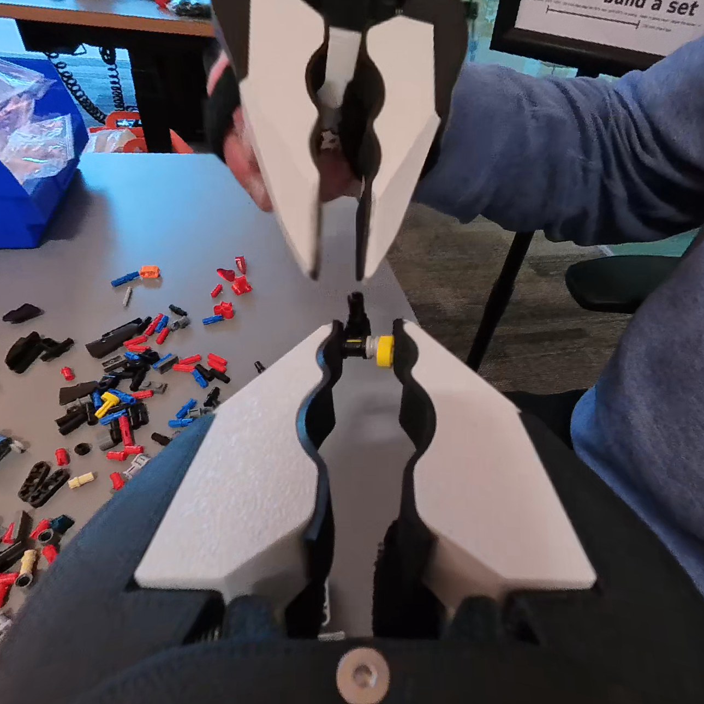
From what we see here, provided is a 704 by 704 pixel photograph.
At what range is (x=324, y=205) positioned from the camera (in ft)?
1.723

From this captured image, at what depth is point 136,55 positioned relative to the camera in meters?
1.393

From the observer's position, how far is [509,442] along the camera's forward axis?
0.085 metres

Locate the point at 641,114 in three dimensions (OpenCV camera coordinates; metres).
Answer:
(0.220, -0.179, 0.334)

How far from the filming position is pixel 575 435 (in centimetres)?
37.4

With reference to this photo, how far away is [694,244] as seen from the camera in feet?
1.170

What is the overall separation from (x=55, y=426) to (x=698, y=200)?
498 mm

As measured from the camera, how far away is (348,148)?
194 millimetres

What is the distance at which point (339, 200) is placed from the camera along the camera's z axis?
0.539 m

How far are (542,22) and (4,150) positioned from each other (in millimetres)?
568

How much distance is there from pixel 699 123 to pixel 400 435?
1.024ft

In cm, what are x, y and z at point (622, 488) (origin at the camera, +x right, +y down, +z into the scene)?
(20.3, 10.3, 31.6)

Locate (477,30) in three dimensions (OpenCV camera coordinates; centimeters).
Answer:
(108.3, -272.3, 384.7)

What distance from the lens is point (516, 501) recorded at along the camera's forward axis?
0.072 meters

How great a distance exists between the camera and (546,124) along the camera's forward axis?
0.317 metres
